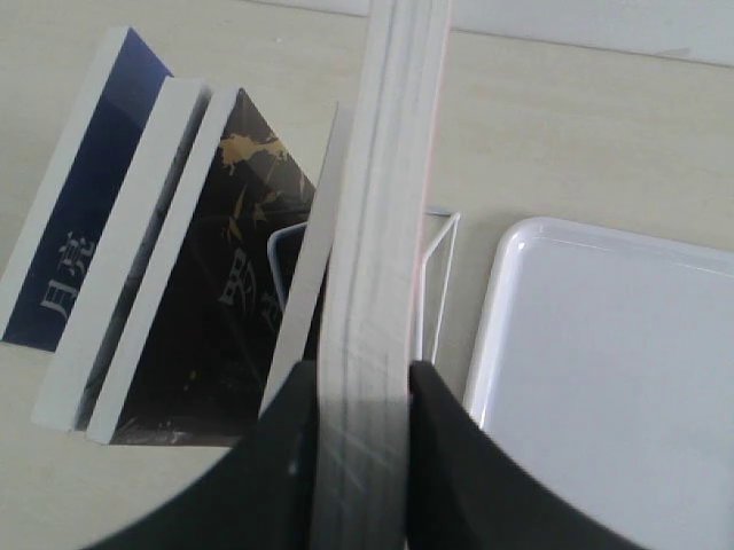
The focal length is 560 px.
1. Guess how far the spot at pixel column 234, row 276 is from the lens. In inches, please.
10.0
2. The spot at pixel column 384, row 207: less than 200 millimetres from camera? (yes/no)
yes
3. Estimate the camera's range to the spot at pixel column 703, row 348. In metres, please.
0.368
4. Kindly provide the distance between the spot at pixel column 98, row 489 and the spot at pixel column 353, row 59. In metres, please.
0.386
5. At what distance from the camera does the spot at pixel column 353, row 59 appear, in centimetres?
48.5
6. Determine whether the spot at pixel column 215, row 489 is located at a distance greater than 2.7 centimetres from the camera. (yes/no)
yes
